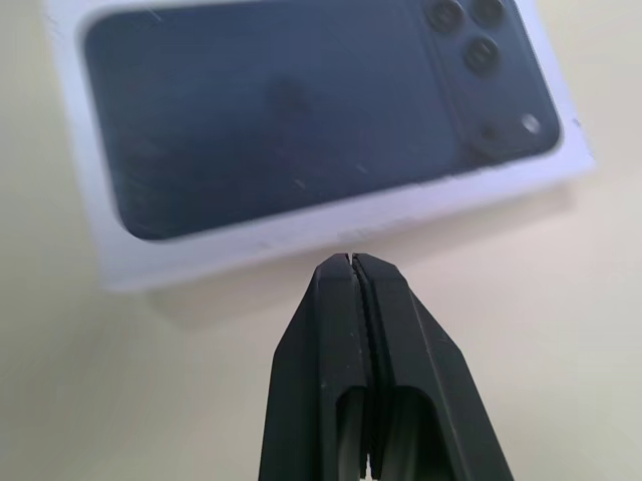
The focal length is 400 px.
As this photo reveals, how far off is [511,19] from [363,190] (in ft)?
0.275

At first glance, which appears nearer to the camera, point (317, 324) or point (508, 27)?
point (317, 324)

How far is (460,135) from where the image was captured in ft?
0.409

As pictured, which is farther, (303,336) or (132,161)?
(132,161)

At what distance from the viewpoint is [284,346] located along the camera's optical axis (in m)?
0.068

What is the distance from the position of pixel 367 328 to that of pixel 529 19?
0.133 m

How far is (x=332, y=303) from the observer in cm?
7.1

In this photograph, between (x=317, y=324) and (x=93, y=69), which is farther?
(x=93, y=69)

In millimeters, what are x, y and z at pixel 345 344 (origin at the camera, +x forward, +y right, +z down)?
(63, 5, 17)

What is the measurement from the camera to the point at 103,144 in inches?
3.99

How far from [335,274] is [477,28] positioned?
0.346 feet

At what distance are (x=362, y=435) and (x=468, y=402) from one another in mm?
17

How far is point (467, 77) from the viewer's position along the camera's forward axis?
12.7 cm

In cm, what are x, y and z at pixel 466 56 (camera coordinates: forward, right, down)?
(12.8, 4.9, -6.0)

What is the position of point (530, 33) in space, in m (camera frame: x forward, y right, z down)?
(0.136, 0.075, -0.072)

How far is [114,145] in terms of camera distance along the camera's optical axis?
0.102 metres

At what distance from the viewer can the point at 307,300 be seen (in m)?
0.076

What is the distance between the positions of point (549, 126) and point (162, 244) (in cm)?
12.9

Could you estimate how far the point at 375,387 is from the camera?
6.1cm

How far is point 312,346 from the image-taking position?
0.065 metres
